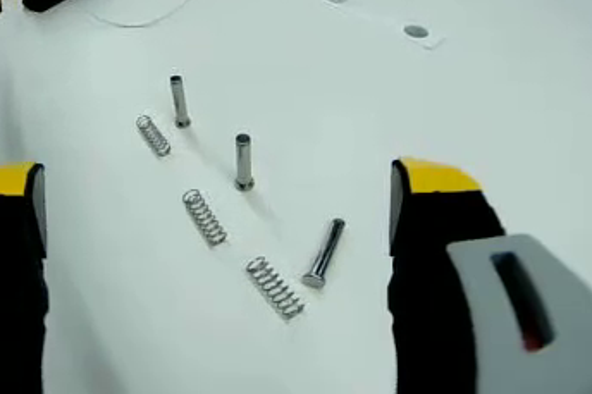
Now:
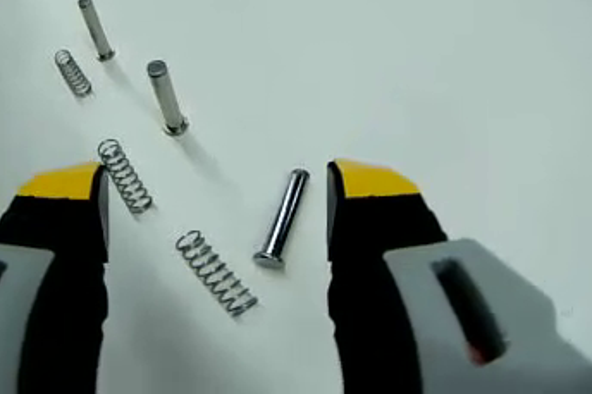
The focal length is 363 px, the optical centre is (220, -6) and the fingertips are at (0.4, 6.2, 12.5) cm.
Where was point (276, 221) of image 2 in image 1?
[319, 253]
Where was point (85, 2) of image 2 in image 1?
[176, 80]
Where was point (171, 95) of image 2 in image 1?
[248, 160]
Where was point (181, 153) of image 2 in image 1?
[247, 203]
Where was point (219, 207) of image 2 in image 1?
[278, 242]
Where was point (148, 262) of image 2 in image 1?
[222, 279]
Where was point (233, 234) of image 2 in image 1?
[288, 261]
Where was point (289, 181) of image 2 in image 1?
[329, 227]
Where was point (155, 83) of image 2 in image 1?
[239, 150]
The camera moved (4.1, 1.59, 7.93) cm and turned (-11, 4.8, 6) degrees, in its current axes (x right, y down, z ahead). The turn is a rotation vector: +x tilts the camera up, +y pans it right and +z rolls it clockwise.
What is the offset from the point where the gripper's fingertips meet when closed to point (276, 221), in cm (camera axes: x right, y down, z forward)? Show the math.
In image 1: (319, 253)
Lens distortion: too large to triangulate
Depth ≈ 15.8 cm
Right of the camera ≈ 2.9 cm
Down from the camera ≈ 11.6 cm
Offset = (right, down, depth) - fingertips = (2.9, 11.6, 15.8) - (0.4, 6.2, 12.5) = (2.5, 5.4, 3.3) cm
Between the fingers? no
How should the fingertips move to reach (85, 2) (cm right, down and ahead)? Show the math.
In image 1: (176, 80)
Lens distortion: too large to triangulate
Depth ≈ 26.8 cm
Right of the camera ≈ -10.5 cm
Down from the camera ≈ 0.6 cm
Offset = (right, down, depth) - fingertips = (-10.5, 0.6, 26.8) - (0.4, 6.2, 12.5) = (-10.9, -5.6, 14.3) cm
Between the fingers? no
